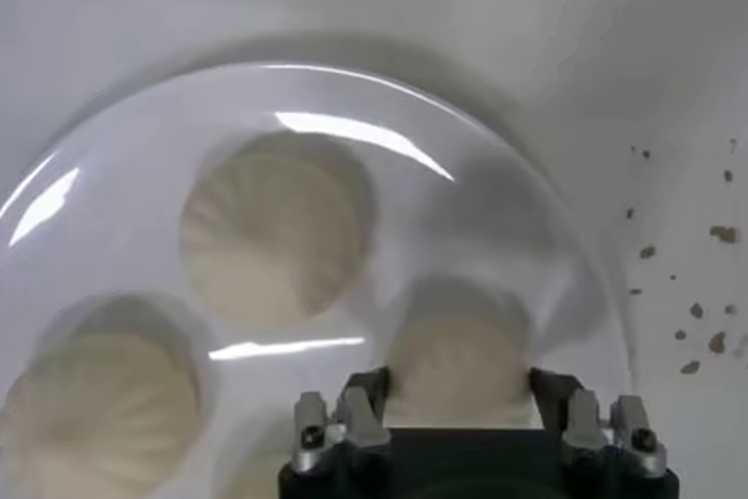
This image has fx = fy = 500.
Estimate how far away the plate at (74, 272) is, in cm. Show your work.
Real size ≈ 18.1 cm
Edges: (165, 81), (286, 441)
Apparent size = √((286 − 165)² + (441 − 81)²) = 380 px
Distance = focal length × real size / apparent size = 500 × 18.1 / 380 = 23.8 cm
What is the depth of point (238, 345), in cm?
24.7
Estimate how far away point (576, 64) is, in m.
0.250
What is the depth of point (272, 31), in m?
0.244
